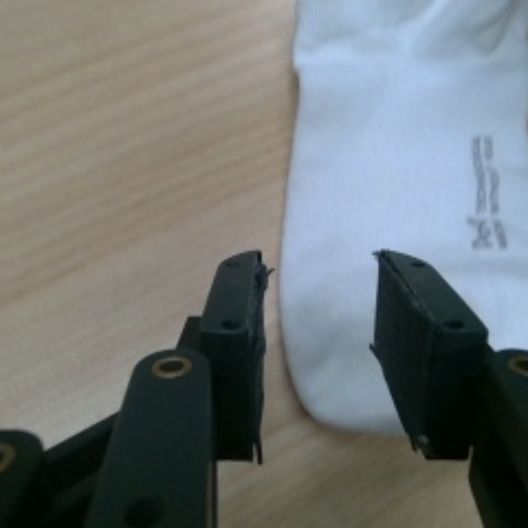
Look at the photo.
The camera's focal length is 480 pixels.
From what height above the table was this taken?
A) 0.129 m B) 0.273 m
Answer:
A
